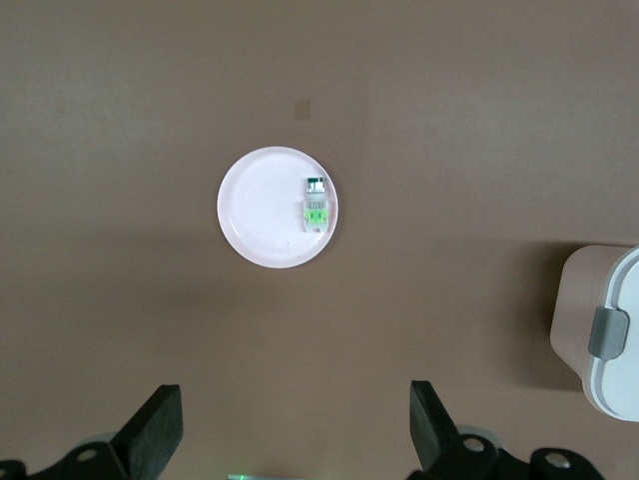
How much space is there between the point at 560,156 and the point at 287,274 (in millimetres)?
464

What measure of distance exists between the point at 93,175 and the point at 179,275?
0.662 feet

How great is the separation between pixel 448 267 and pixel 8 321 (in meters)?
0.732

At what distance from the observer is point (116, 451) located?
11.0 centimetres

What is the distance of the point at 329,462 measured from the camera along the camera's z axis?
2.261 ft

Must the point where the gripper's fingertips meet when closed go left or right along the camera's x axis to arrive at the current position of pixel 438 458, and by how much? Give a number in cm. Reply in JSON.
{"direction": "right", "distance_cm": 4.2}

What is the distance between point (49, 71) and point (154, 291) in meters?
0.361

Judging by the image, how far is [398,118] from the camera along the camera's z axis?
581mm

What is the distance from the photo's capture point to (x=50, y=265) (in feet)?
2.038

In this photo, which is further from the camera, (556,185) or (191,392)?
(191,392)

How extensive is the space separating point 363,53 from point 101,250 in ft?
1.669

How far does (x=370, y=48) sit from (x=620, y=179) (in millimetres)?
437

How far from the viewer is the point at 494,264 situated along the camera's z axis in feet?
2.045

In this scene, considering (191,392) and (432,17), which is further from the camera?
(191,392)

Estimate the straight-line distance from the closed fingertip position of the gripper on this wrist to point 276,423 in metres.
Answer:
0.573

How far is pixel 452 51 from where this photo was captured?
0.563m

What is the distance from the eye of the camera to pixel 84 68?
56.6cm

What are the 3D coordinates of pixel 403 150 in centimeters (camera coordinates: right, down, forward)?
(12.4, -14.3, 58.9)

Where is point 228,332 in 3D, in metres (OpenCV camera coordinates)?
(-0.157, 0.146, 0.643)

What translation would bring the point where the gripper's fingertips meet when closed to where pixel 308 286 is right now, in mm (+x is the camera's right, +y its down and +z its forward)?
(-13, 6, 465)

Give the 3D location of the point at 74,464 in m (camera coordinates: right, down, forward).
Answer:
(-0.064, 0.057, 0.100)

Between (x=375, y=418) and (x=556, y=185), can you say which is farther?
(x=375, y=418)

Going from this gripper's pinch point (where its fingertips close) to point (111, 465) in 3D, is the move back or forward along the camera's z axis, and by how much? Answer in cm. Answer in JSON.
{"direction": "back", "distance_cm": 6.6}

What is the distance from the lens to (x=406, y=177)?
597mm

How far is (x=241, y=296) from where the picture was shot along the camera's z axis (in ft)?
2.073
